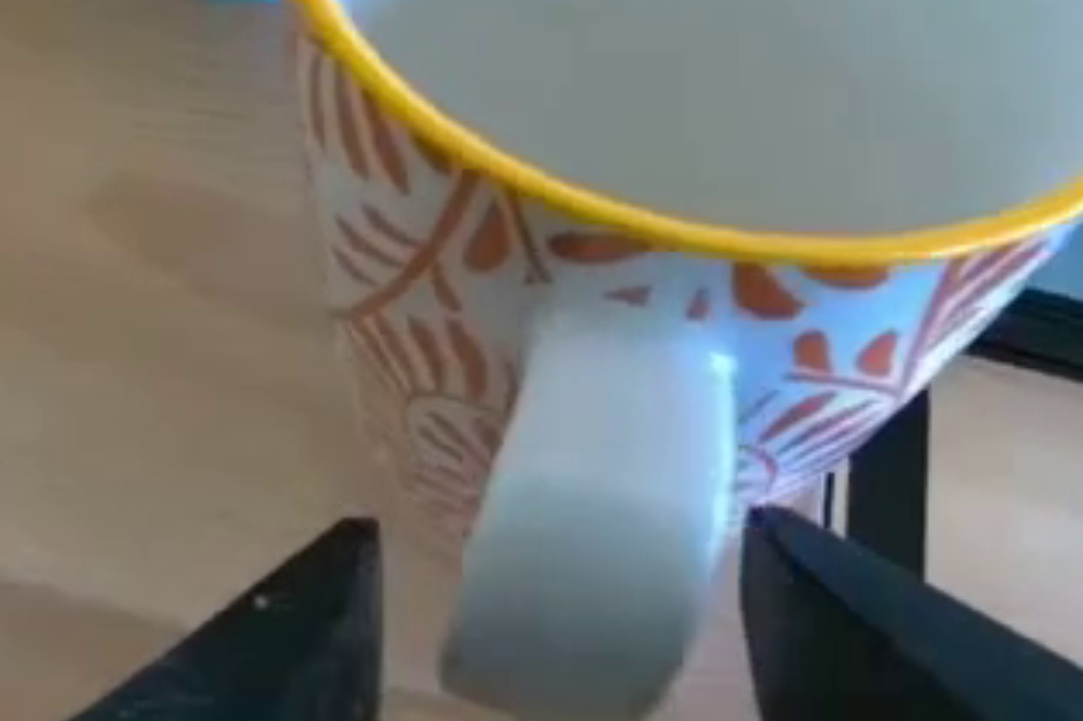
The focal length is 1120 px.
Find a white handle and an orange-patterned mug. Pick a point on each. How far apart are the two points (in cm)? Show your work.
White handle: at (605, 519), depth ~ 8.4 cm
Orange-patterned mug: at (619, 326), depth ~ 9.3 cm
Offset across the image ~ 1.5 cm
Depth offset = 9.3 - 8.4 = 0.9 cm
Straight-line distance = sqrt(offset across the image**2 + depth offset**2) = sqrt(1.5**2 + 0.9**2) = 1.7 cm
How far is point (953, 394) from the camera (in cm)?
38.1
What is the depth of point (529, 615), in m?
0.086
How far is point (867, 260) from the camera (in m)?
0.085
